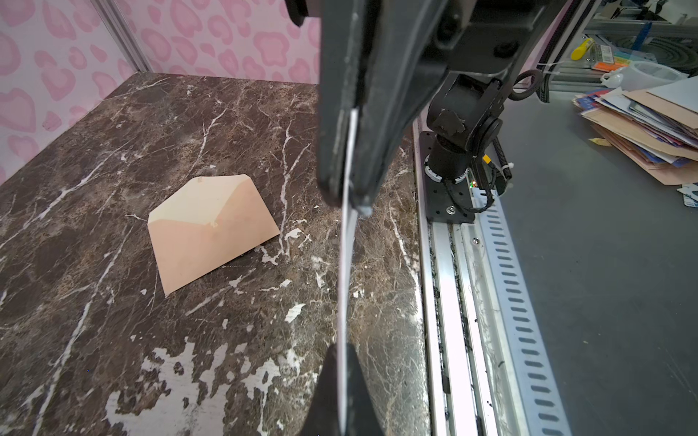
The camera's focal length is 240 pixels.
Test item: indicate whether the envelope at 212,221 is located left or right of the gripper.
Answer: Should be left.
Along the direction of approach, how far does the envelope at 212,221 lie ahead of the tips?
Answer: Roughly 253 mm ahead of the tips.
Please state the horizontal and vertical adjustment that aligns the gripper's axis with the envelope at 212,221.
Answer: Move the gripper 180 mm to the left and 75 mm down.
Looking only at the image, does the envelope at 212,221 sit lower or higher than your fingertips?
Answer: In the image, the envelope at 212,221 appears higher than the fingertips.
